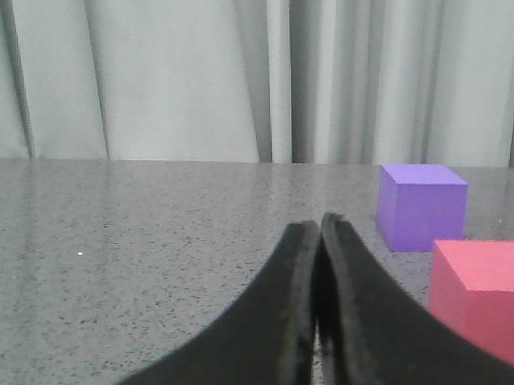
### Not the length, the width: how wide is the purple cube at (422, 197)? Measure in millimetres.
Around 81 millimetres

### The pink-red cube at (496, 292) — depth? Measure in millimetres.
Around 244 millimetres

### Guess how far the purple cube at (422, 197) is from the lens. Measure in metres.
Around 0.409 metres

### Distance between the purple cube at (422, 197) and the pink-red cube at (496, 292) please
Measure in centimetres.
Around 16.7 centimetres

